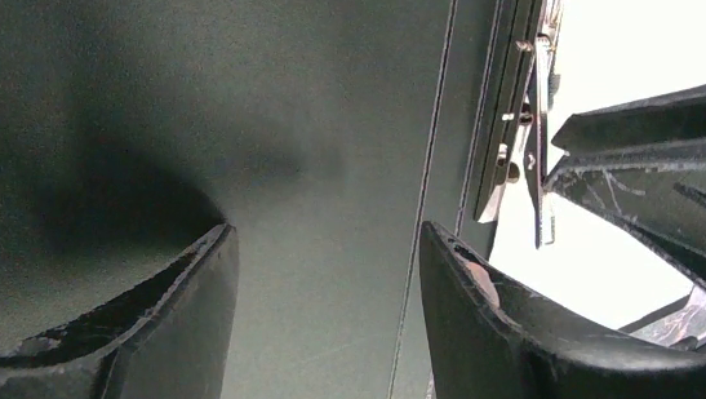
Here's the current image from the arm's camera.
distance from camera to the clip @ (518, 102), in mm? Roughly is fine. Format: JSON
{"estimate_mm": 194}

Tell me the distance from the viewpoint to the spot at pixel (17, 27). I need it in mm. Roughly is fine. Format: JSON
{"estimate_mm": 104}

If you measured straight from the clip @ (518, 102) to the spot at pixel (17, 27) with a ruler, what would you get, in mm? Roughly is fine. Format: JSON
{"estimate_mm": 153}

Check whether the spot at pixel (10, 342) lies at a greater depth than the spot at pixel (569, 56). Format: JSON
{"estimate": false}

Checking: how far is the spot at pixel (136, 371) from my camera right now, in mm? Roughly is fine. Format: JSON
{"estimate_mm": 72}

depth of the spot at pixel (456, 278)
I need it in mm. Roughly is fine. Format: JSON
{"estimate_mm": 106}

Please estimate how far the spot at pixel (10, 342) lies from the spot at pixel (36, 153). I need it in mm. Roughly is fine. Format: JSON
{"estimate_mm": 47}

